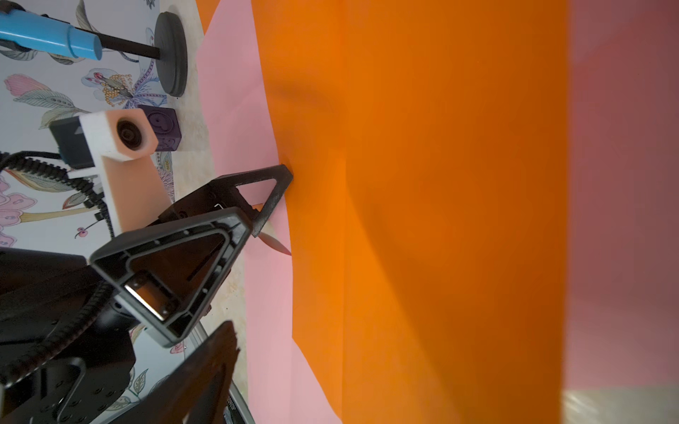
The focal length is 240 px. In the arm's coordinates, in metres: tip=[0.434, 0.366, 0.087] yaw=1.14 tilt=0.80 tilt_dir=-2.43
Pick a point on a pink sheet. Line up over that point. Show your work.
Pink sheet: at (286, 395)
Going straight down, the gripper lands at: (409, 280)
Gap right in the image ≈ -0.147 m
Gap up in the image ≈ -0.188 m
Image right, in the arm's axes = (cos(yaw), sin(yaw)) = (cos(1.14), sin(1.14)) = (0.418, 0.909)
Image up, in the arm's axes = (-sin(yaw), cos(yaw)) = (-0.909, 0.418)
Move = gap right * image right + gap up * image up = -0.147 * (0.418, 0.909) + (-0.188) * (-0.909, 0.418) = (0.109, -0.212) m
Target = tip + move = (0.434, 0.366) + (0.109, -0.212) = (0.543, 0.154) m
Length of the move = sqrt(0.109^2 + (-0.212)^2) = 0.238 m
Lined up before the move (within 0.02 m)? 0.238 >= 0.02, so no
